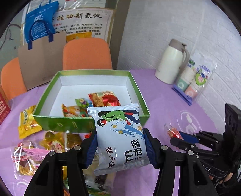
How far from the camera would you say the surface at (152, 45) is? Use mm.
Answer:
566 millimeters
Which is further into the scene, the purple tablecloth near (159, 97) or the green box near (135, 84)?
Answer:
the purple tablecloth
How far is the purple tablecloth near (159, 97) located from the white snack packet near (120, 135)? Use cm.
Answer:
33.1 centimeters
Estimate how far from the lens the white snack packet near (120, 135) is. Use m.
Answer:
0.099 meters
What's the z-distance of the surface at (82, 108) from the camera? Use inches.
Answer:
9.2 inches
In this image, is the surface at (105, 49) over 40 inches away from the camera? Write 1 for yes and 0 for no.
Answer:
0
